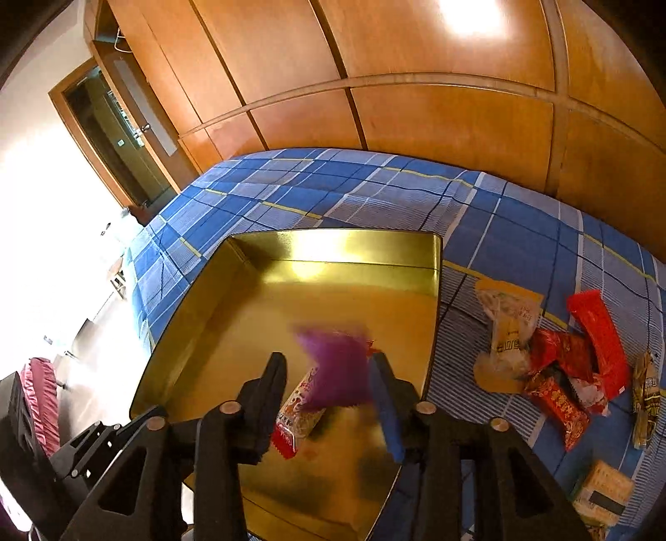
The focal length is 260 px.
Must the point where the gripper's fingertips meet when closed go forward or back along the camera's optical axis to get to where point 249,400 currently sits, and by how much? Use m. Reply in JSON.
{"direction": "back", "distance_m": 0.049}

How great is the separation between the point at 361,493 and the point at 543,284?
262mm

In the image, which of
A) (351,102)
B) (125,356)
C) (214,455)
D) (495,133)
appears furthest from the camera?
(125,356)

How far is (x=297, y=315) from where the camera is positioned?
275 mm

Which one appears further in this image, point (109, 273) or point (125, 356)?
point (109, 273)

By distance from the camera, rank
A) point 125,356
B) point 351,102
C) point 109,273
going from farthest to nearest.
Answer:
1. point 109,273
2. point 125,356
3. point 351,102

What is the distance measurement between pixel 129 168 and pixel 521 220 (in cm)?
450.9

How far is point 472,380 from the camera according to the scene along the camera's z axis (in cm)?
17.7

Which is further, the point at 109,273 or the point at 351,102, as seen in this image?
the point at 109,273

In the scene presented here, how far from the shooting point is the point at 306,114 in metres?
0.502

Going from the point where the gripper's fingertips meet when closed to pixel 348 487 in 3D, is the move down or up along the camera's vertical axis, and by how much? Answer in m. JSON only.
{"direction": "down", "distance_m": 0.117}

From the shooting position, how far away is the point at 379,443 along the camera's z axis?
0.563 feet

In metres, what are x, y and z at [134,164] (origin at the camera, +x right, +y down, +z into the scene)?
(-2.989, -1.958, 2.750)

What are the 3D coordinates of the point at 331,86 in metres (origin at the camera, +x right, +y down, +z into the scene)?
(0.008, -0.415, 0.397)

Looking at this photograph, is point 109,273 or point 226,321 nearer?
point 226,321

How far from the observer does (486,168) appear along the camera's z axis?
0.337m

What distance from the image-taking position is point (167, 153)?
1599 mm

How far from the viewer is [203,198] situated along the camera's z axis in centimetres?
62.4

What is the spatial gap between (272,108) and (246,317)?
57.7cm

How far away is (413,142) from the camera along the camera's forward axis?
1.311 ft

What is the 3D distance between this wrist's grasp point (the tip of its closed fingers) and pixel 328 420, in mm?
99

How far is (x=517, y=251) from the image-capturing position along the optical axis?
228mm

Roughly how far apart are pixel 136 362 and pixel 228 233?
1458 mm

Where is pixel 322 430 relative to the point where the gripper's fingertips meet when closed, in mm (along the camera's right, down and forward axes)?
(-5, 80, 64)

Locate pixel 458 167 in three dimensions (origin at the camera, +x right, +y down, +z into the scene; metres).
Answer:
(0.234, -0.222, 0.378)

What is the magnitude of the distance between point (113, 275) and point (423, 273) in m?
2.177

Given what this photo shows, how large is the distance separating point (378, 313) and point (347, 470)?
0.146 m
